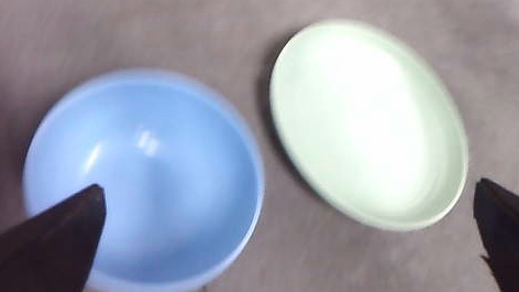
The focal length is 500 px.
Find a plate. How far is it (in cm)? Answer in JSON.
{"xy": [366, 125], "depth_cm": 45.6}
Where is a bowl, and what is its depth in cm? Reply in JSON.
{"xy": [146, 180], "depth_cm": 33.8}
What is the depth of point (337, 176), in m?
0.409
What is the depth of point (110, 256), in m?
0.295
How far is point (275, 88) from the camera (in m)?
0.406
